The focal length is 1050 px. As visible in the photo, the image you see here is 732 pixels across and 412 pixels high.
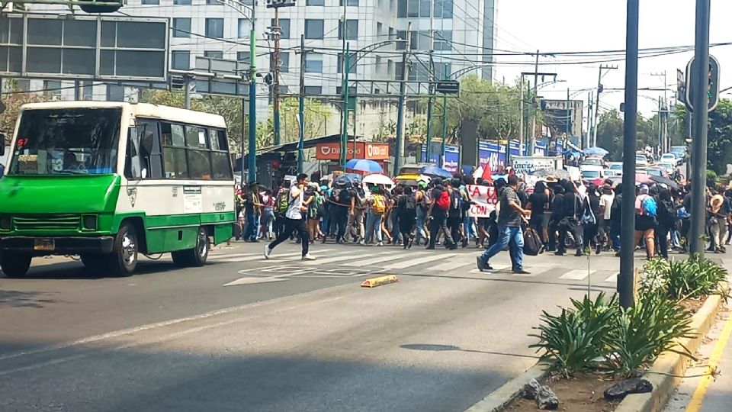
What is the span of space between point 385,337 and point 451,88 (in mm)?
37483

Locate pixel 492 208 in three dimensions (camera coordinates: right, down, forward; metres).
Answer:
(3.33, 0.07, 27.61)

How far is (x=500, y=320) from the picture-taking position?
12.5m

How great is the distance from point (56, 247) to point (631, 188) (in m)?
9.34

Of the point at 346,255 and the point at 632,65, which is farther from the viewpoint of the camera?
the point at 346,255

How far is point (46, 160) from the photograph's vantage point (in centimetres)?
1653

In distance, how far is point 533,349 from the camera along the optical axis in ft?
33.9

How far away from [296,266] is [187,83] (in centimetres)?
1836

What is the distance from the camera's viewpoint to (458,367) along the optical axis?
9250 millimetres

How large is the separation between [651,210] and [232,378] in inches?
613

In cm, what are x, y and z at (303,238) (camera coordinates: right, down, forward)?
(-123, 63, 2059)

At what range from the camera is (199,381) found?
827cm

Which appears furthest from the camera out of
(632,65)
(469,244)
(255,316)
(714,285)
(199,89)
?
(199,89)

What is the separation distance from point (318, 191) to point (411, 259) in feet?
22.6

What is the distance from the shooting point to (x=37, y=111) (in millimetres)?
16922

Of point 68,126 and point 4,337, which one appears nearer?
point 4,337

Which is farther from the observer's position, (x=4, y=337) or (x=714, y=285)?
(x=714, y=285)

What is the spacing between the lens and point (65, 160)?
16469 mm

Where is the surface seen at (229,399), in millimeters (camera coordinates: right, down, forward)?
(-996, 1406, 7652)

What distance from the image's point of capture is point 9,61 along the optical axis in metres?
29.3

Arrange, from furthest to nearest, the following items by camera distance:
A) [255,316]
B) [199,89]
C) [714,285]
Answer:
[199,89], [714,285], [255,316]

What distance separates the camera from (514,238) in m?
18.5

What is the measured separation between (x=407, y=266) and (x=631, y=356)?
11873 millimetres
